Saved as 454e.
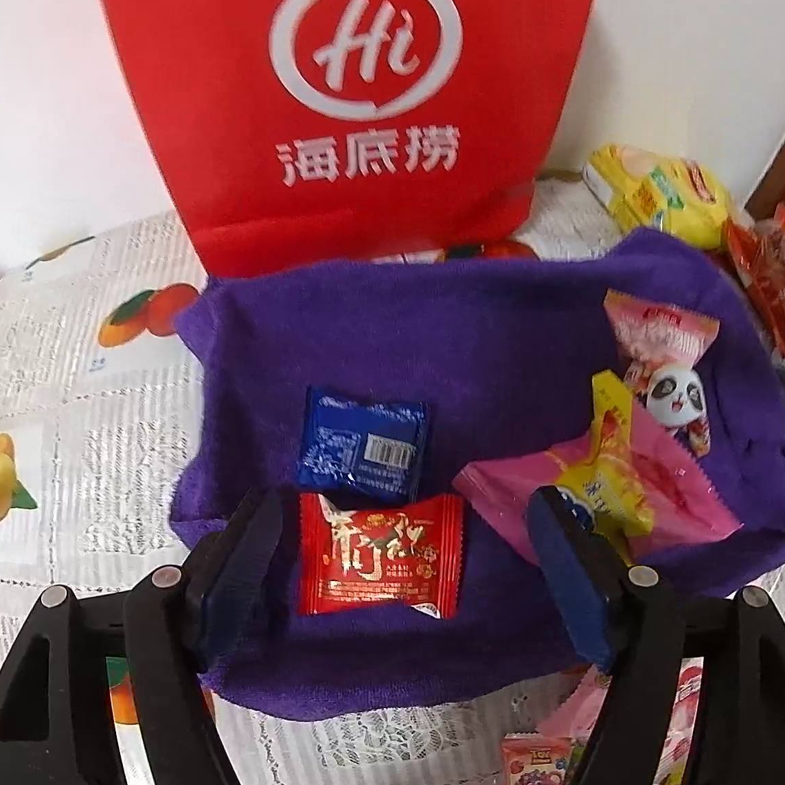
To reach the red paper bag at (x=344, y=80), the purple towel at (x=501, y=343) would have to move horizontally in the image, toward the left.
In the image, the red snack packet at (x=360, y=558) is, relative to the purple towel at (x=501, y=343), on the left.
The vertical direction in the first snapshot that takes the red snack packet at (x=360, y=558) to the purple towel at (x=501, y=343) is up.
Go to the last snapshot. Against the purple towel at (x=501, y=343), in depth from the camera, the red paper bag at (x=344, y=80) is closer.
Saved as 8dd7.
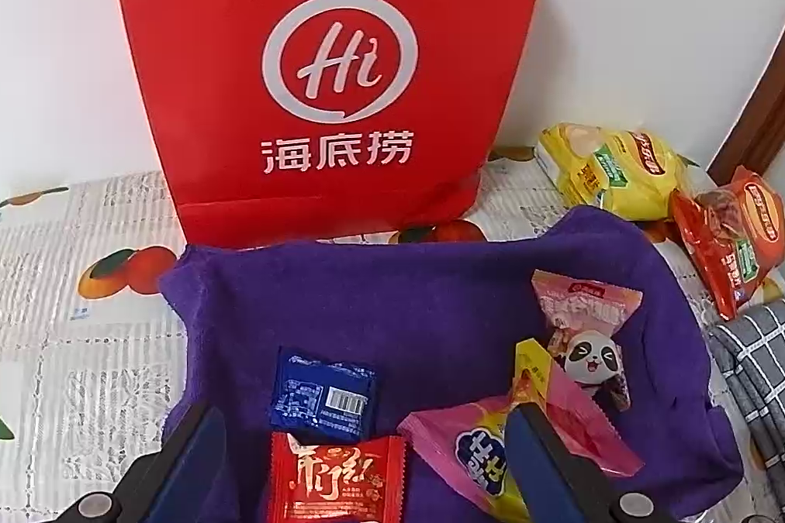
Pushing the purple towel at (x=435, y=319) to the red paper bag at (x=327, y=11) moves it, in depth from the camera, closer
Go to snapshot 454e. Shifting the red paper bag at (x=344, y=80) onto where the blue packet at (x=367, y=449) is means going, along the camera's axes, 1 cm right, 17 cm down and 4 cm forward.
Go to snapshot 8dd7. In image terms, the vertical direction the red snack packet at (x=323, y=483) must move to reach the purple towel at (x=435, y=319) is up.
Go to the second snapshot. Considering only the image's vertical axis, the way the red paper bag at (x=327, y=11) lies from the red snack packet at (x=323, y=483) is up.
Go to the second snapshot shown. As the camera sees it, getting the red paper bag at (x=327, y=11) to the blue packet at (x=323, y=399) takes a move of 0 cm left, 20 cm down and 5 cm forward.
